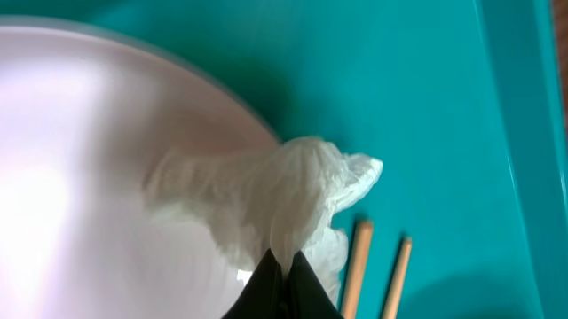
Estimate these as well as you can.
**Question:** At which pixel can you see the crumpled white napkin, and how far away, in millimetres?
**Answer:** [302, 191], 90 millimeters

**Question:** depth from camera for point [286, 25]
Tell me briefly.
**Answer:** Maybe 110 millimeters.

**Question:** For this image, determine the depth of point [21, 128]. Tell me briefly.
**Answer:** Approximately 100 millimeters.

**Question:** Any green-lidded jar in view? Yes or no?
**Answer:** no

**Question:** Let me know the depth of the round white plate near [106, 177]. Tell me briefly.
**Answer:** 112 millimeters or so.

